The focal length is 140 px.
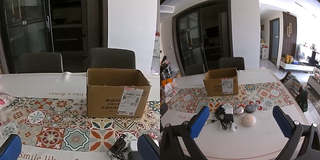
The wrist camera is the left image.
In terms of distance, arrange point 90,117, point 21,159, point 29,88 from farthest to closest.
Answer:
point 29,88, point 90,117, point 21,159

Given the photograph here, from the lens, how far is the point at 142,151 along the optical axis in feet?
0.300

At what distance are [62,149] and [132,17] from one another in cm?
158.9

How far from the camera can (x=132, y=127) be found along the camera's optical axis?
0.494 m

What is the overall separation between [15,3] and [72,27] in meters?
0.938

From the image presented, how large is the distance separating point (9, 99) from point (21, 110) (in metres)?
0.098

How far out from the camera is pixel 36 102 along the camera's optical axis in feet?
2.196

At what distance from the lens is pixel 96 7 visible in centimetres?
161.7

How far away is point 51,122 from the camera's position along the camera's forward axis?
540mm

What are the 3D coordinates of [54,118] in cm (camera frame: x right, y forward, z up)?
(-10.6, 56.1, -16.0)

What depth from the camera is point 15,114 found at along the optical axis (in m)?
0.584

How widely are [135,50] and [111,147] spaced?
1.492m

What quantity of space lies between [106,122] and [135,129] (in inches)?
4.79

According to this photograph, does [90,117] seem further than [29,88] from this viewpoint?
No

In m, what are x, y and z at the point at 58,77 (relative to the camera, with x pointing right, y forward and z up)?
(-0.138, 0.892, 0.015)

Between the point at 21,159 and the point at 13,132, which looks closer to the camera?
the point at 21,159

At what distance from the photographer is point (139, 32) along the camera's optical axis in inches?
60.60

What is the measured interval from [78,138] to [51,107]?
225 mm

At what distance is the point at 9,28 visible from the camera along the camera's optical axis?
1783 mm

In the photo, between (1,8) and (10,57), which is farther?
(10,57)

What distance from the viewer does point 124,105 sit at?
0.511 metres

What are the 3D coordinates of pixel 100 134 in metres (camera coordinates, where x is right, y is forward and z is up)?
(0.073, 0.476, -0.196)

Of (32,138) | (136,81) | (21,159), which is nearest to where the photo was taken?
(21,159)
